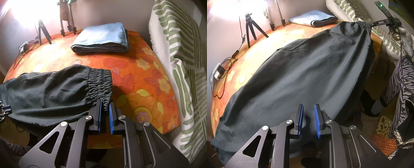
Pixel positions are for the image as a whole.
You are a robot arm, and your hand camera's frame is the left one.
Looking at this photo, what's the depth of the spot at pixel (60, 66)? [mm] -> It's 280 mm away.
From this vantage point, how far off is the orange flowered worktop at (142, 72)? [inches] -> The orange flowered worktop at (142, 72) sits about 10.5 in away.
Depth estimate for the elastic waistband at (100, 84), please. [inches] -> I'd say 6.2 in.
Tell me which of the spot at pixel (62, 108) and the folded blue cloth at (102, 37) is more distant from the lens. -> The folded blue cloth at (102, 37), it's more distant.
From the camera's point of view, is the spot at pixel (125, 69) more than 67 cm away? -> No.
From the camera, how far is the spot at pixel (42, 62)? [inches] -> 11.6 in or so.
